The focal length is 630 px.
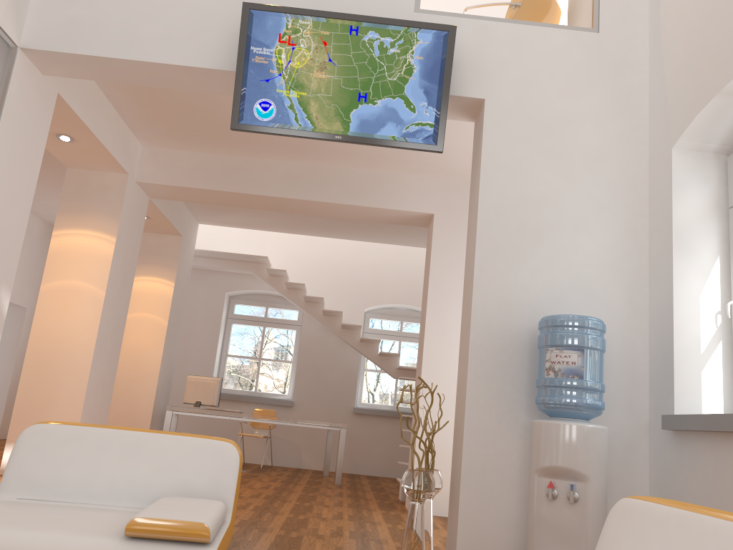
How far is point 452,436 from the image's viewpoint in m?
6.18

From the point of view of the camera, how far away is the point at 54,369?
19.6 feet

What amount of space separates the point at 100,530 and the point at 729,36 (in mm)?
3775

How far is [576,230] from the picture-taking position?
4.11m

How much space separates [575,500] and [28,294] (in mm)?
9174

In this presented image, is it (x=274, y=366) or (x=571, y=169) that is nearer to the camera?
(x=571, y=169)

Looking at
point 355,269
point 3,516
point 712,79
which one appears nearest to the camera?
point 3,516

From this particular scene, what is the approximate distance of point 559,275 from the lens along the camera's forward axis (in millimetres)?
4037

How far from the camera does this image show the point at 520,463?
3767 mm

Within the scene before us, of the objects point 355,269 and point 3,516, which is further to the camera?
point 355,269

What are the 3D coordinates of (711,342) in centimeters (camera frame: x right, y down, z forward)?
(199, 39, 366)

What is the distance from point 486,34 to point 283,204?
316 cm

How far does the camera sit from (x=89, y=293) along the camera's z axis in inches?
243

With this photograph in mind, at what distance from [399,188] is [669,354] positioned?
3.62 metres

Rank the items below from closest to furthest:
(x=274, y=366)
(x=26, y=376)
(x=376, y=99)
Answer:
(x=376, y=99)
(x=26, y=376)
(x=274, y=366)

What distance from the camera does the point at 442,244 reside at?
21.7ft

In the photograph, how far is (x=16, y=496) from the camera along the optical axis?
8.07ft

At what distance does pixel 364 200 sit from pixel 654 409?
373 cm

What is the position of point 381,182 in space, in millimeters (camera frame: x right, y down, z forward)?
(156, -984, 6739)

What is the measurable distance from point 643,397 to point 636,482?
19.9 inches

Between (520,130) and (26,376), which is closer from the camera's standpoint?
(520,130)

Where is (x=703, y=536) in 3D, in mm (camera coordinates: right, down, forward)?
(788, 612, 1486)

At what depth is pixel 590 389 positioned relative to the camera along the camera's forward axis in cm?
346
